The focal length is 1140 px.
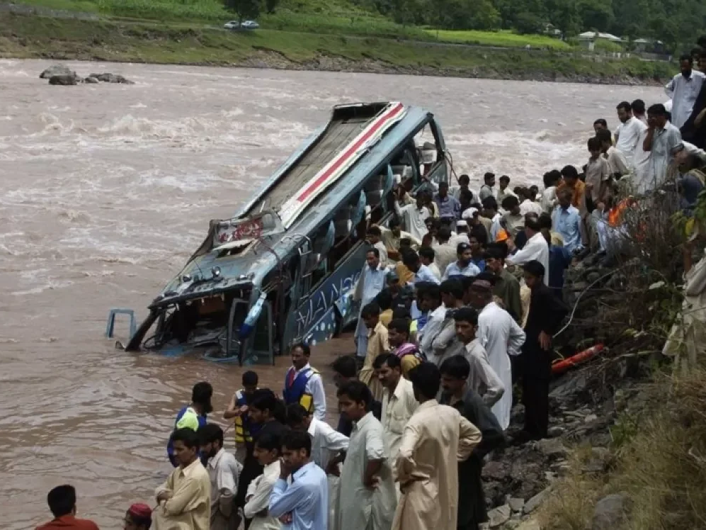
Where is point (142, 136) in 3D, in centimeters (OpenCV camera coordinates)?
(-633, -387, 3454)

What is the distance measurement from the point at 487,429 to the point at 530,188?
29.5 feet

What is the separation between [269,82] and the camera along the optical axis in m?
57.5

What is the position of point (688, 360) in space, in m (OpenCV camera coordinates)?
(2.00, 0.57, 6.77)

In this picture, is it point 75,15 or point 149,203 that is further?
point 75,15

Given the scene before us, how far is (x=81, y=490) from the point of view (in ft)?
31.8

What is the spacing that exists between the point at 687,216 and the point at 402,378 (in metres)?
2.91

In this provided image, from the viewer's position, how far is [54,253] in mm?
19599

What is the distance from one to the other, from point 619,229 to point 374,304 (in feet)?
7.61

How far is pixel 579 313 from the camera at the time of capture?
10570mm

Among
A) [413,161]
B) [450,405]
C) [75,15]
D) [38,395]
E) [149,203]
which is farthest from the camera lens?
[75,15]

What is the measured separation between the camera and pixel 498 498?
8118 mm

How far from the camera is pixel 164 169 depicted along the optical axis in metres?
28.9

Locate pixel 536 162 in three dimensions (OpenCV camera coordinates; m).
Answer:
(5.38, -3.00, 33.48)

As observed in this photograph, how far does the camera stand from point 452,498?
5825 mm

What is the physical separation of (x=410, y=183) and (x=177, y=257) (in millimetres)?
5531

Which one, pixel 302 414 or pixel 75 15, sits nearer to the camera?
pixel 302 414

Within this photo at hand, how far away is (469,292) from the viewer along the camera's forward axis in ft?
27.2

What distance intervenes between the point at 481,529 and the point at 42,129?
29.1 m

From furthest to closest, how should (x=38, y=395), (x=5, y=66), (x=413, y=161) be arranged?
(x=5, y=66) → (x=413, y=161) → (x=38, y=395)

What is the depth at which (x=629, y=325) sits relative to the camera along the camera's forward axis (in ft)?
29.7

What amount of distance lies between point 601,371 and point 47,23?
62.2 m
